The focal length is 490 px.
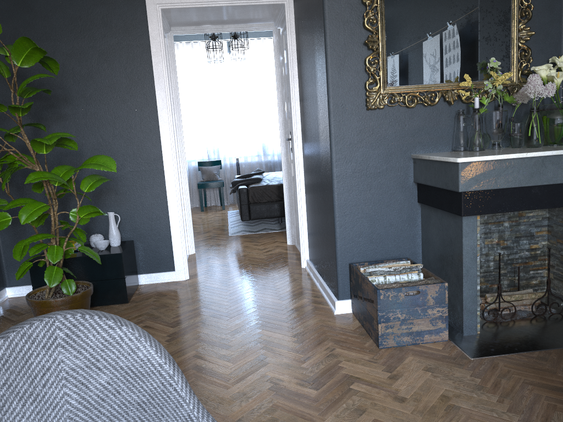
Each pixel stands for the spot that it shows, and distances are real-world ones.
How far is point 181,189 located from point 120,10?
68.1 inches

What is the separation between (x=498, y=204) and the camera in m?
2.51

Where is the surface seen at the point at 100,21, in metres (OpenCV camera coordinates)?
(-1.39, -1.52, 3.74)

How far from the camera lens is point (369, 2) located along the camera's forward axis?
2.80 metres

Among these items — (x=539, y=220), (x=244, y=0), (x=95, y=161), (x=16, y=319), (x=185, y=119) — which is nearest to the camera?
(x=95, y=161)

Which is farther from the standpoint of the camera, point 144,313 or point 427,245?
point 144,313

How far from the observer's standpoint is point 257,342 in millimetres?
2755

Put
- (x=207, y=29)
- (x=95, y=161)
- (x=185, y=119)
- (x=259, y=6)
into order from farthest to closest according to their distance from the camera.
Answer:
(x=185, y=119)
(x=207, y=29)
(x=259, y=6)
(x=95, y=161)

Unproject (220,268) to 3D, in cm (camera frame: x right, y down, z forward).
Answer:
(-55, 45, 440)

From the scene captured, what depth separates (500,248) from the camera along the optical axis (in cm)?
314

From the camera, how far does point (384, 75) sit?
114 inches

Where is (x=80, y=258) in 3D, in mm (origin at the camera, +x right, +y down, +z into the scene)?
(-1437, 284, 3486)

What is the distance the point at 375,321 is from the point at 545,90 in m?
1.56

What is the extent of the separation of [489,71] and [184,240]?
259 centimetres

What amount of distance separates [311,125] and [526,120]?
1.40 m

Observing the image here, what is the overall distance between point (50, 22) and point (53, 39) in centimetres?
13

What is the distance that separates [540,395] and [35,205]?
2.67 meters

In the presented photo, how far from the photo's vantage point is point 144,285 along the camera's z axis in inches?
159

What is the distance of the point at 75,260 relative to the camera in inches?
137

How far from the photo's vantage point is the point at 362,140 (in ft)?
9.74

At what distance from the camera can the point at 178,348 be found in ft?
9.01

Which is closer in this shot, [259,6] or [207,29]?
[259,6]

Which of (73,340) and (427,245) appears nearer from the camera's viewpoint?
(73,340)
